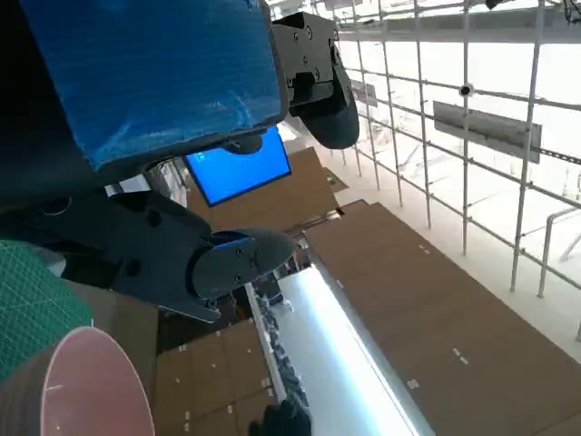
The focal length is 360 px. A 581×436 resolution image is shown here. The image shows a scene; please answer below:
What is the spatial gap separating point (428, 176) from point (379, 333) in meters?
2.03

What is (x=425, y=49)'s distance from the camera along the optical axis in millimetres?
3112

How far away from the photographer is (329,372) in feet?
8.19

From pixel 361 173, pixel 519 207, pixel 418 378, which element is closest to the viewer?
pixel 418 378

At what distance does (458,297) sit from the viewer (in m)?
2.44

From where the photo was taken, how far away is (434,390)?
1.93 m

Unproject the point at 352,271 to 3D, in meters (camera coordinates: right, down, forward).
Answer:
(0.520, 0.417, 2.930)

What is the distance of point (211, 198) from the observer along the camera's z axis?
1.36 meters

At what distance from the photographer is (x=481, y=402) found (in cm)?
181.4

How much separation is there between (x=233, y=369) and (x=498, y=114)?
104.66 inches

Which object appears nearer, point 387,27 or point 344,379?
point 344,379

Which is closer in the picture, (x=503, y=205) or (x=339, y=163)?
(x=503, y=205)

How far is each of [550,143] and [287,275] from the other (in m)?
2.36

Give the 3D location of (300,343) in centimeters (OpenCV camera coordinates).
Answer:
(8.3, 95.9, 276.2)

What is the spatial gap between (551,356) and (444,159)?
6.596ft

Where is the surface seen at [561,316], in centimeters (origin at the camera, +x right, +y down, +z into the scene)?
(199.6, 70.6, 258.5)

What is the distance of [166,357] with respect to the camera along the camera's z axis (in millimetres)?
2491

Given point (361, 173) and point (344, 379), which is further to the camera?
point (361, 173)

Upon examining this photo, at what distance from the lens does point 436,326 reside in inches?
89.58

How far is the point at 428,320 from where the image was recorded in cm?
233.0

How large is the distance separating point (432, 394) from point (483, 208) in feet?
6.34

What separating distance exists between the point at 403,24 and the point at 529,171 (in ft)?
5.54

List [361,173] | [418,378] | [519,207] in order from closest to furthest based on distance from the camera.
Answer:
[418,378] → [519,207] → [361,173]
